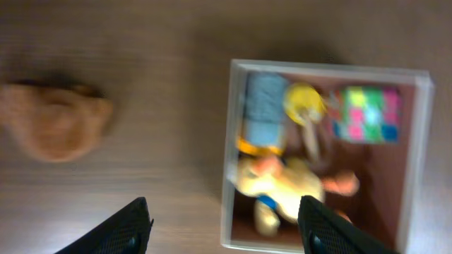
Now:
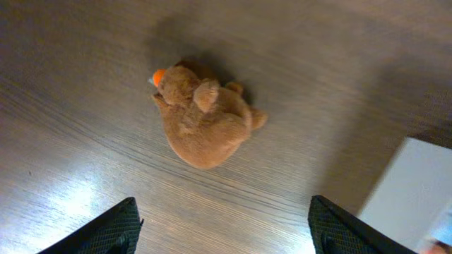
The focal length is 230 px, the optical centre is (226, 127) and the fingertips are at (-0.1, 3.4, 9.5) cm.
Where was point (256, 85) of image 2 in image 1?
[101, 82]
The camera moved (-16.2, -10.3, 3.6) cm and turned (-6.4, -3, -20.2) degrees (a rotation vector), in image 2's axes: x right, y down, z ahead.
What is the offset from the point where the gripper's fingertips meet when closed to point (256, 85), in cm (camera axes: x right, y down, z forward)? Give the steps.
Same point in image 1: (101, 82)
Lens distortion: small
Corrected for the turn = (101, 82) rotated by (6.4, 3, 20.2) degrees = (139, 17)
Disparity in x = 139 - 256 = -117 px
Pixels from centre = 139 - 226 = -87 px
Depth = (focal length * move right - pixels from centre * move ahead) / disparity = (230 * (-16.2) - (-87) * 3.6) / (-117) = (-3726 - (-313.2)) / (-117) = -3412.8 / (-117) = 29.2 cm
Right of the camera = (x - centre x) * depth / focal length = (256 - 226) * 29.2 / 230 = 3.8 cm
Down from the camera = (y - centre y) * depth / focal length = (85 - 127) * 29.2 / 230 = -5.3 cm
Offset = (right, down, depth) - fingertips = (3.8, -5.3, 29.2) - (-0.1, 3.4, 9.5) = (3.9, -8.7, 19.7) cm
Between the fingers? no
